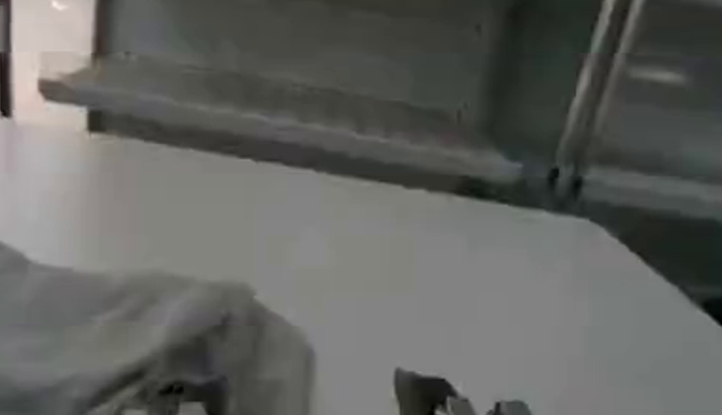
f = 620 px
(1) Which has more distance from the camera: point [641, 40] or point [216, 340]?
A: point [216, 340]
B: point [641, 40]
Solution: B
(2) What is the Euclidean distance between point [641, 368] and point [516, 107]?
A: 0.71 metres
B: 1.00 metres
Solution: B
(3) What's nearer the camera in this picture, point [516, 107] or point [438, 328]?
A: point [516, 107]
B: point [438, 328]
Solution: B
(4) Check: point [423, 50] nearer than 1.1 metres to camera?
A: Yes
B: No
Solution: B
